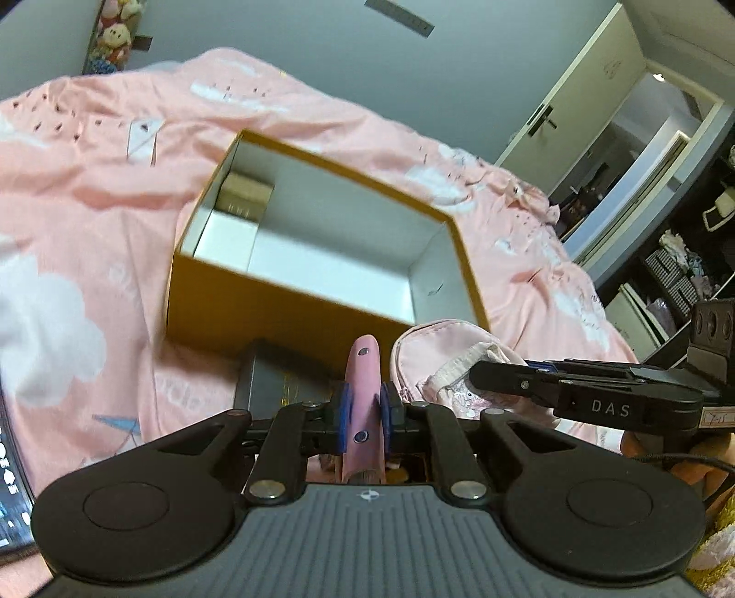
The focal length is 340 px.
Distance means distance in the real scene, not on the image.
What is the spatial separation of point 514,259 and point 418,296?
1.138 ft

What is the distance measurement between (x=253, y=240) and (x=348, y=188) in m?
0.134

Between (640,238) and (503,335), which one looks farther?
(640,238)

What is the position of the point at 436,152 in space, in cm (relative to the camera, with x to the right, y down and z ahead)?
(24.6, -56.1, 114.5)

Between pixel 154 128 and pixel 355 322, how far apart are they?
39.9 cm

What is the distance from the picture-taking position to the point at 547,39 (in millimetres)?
1469

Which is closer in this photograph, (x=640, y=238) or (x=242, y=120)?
(x=242, y=120)

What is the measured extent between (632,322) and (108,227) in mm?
2426

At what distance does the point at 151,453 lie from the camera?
62 millimetres

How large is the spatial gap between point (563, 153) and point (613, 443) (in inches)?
96.27

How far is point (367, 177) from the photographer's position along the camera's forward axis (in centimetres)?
39.8

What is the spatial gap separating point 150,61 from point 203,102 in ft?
5.508

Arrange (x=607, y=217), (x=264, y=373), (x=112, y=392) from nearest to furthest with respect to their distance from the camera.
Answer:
(x=112, y=392), (x=264, y=373), (x=607, y=217)

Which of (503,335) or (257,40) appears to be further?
(257,40)

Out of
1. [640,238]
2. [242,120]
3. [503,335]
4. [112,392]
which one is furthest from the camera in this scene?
[640,238]

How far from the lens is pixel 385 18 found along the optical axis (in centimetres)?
142.6

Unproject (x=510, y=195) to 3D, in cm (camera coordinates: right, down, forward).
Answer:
(53.3, -42.1, 116.8)

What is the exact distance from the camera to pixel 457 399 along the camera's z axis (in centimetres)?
20.8

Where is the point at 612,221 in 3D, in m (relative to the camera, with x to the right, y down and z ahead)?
(2.453, -0.869, 2.742)

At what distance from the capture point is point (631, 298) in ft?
5.744

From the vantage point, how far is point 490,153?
2086mm

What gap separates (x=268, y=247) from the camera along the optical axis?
1.334ft

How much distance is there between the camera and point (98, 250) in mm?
202
